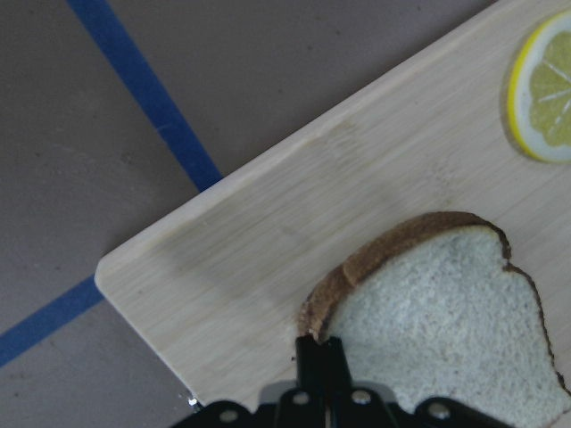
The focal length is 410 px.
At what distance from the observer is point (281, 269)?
14.8cm

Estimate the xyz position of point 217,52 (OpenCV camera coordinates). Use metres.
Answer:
(-0.024, -0.052, 0.135)

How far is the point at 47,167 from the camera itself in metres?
0.130

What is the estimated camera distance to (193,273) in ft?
0.458

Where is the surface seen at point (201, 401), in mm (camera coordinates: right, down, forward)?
(-33, 71, 154)

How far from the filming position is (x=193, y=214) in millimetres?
136

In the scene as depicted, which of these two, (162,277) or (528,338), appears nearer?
(162,277)

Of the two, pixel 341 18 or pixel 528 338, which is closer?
pixel 341 18

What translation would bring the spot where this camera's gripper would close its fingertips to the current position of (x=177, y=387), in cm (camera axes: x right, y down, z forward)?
(-5.6, 1.1, 0.6)

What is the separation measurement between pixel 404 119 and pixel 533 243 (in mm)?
88

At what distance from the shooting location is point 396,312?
5.99 inches

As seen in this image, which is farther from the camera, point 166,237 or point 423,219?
point 423,219

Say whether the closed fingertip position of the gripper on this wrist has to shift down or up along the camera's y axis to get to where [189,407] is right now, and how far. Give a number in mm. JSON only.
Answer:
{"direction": "down", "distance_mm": 21}

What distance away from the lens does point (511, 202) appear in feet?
0.562

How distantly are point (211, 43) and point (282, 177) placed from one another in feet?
0.162

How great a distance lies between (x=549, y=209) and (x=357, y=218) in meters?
0.092

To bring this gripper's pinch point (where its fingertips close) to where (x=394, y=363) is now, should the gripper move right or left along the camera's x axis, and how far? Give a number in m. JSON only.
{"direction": "right", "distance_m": 0.029}

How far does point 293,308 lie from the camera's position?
6.05 inches

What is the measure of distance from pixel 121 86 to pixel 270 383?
11.7cm

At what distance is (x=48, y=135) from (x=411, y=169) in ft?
0.404

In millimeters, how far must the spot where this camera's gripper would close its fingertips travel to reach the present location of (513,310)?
82

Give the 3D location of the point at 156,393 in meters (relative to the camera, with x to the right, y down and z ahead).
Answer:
(-0.053, 0.072, 0.163)

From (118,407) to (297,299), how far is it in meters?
0.083

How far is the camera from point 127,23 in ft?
0.413

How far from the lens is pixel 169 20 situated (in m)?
0.129

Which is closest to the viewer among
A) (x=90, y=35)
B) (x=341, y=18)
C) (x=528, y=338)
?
(x=90, y=35)

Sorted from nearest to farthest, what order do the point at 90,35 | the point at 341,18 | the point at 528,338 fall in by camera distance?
1. the point at 90,35
2. the point at 341,18
3. the point at 528,338
